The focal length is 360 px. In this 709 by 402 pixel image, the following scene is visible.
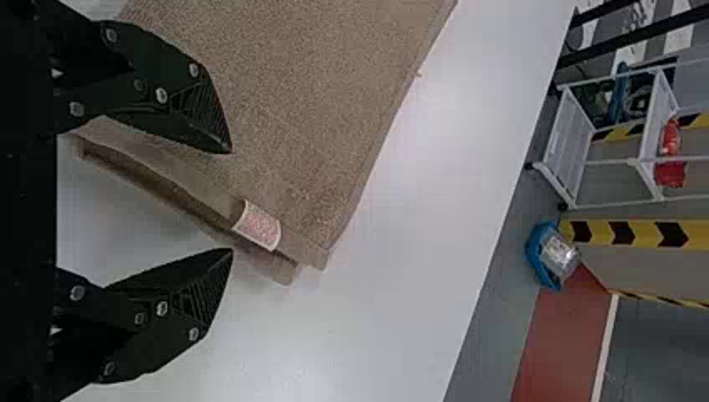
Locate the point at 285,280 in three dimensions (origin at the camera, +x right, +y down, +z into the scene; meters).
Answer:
(-0.047, 0.051, 0.229)

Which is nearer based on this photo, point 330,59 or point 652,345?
point 330,59

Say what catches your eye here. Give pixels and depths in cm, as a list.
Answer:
- pale label (258,225): 19.8 cm

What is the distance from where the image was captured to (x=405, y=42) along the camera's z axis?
0.294m

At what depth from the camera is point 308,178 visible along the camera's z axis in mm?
244

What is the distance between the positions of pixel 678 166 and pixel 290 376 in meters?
1.947

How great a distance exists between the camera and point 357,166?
0.265m

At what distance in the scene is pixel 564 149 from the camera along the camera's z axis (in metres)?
1.953

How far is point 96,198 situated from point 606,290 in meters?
2.833

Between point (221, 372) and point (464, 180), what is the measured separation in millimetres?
248

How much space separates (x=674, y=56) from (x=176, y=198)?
9.288 ft

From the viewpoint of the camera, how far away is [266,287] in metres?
0.227

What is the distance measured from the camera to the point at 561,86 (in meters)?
1.986

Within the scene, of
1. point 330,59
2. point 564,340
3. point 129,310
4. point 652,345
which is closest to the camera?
point 129,310

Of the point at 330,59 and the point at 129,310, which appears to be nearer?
the point at 129,310

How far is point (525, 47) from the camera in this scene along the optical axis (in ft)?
1.336

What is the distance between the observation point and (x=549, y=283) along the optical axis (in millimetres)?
1820

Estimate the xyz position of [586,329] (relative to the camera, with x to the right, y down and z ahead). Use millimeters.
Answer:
(1359, 779, 2162)
